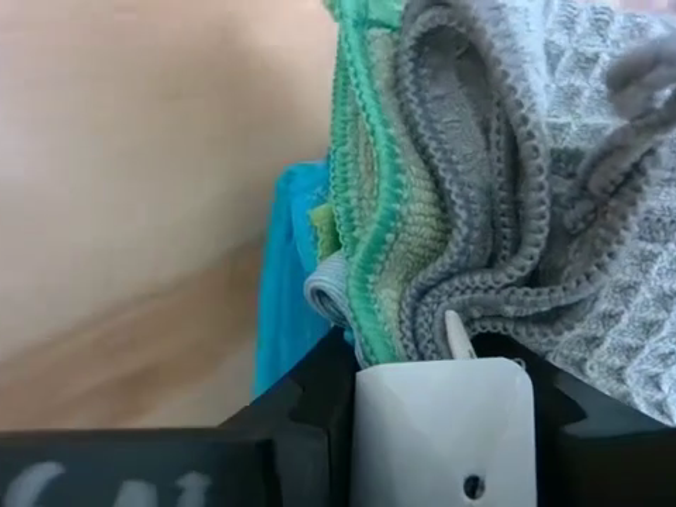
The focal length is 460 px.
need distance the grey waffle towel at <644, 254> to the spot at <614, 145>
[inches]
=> 1 inch.
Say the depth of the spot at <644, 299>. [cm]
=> 9 centimetres.
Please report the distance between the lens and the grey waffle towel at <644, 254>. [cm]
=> 9 centimetres.
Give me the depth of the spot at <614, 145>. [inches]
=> 4 inches.
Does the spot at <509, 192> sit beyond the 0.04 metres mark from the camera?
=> Yes.
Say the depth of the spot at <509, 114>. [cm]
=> 9 centimetres.
